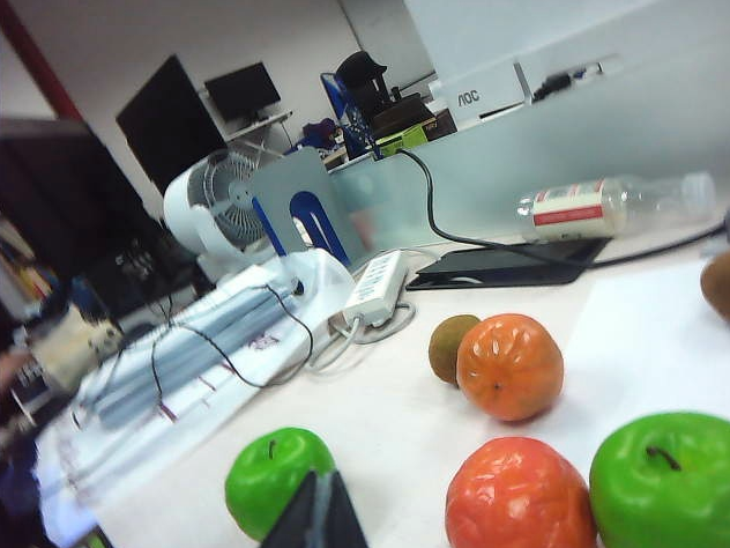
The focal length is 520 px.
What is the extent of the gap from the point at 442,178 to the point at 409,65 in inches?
185.88

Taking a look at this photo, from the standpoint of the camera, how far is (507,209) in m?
0.745

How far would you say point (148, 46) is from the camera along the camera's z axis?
3982mm

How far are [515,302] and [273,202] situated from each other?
48.5 cm

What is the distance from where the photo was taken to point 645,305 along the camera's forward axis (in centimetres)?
45.3

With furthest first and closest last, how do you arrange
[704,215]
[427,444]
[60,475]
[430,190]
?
[430,190] > [60,475] > [704,215] > [427,444]

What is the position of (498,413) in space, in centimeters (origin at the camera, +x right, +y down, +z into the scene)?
(9.6, 10.0, 37.8)

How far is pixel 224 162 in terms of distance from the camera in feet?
3.462

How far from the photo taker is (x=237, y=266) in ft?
3.643

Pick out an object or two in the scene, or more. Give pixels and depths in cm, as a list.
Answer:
- orange-red fruit (521, 500): 24.6 cm
- fan (221, 206): 104.2 cm

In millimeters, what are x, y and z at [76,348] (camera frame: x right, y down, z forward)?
(-522, 135, 963)

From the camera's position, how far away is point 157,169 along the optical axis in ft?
5.840

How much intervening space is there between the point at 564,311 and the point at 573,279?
2.45 inches

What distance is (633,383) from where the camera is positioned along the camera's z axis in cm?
37.6

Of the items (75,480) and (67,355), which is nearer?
(75,480)

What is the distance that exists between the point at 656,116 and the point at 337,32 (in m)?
4.888

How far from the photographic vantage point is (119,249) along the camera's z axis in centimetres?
134.1

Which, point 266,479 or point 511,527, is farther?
point 266,479
